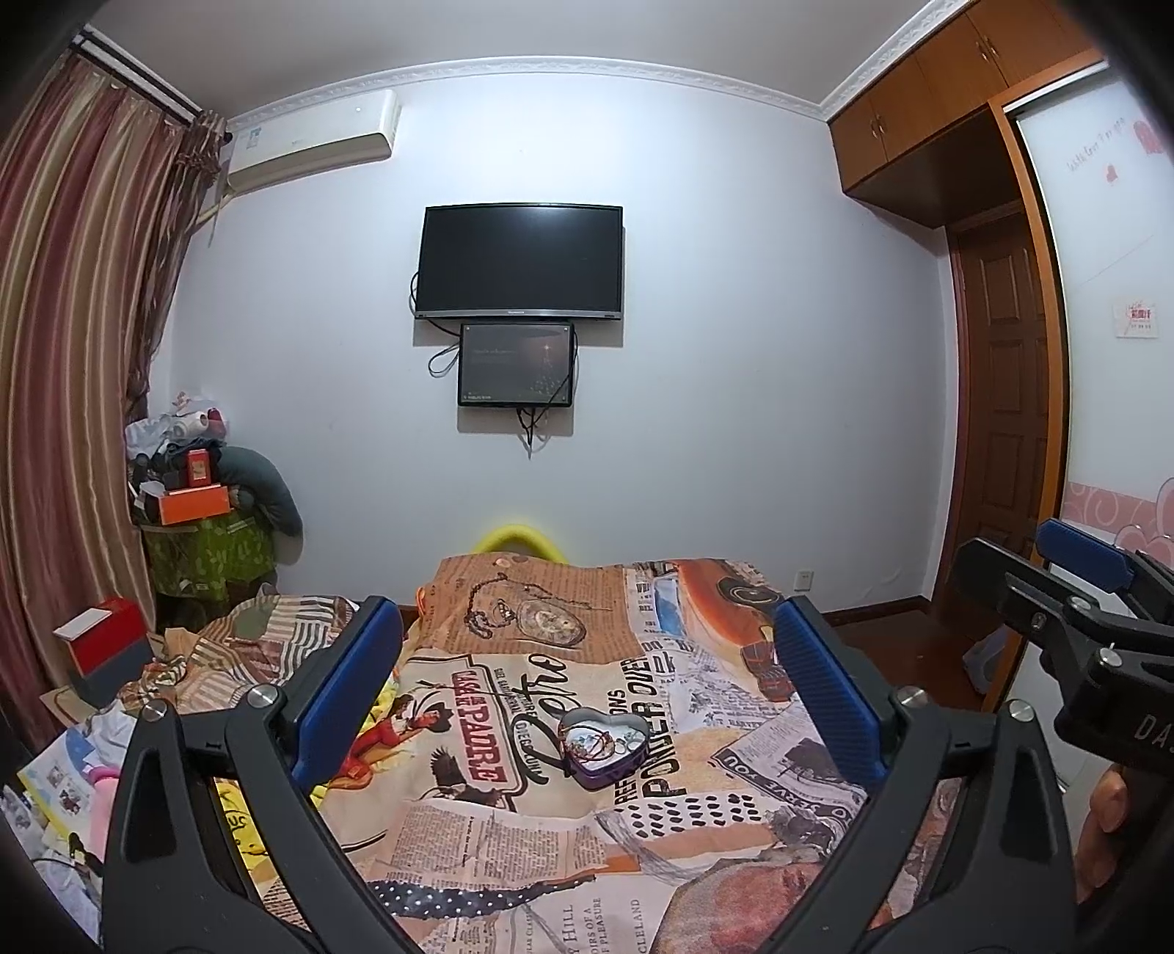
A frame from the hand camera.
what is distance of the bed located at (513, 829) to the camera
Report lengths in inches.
12.2 inches

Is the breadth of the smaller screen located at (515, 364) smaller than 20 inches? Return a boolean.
True

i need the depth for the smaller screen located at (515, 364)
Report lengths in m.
1.487 meters

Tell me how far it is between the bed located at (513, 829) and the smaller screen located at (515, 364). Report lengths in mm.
1377 millimeters

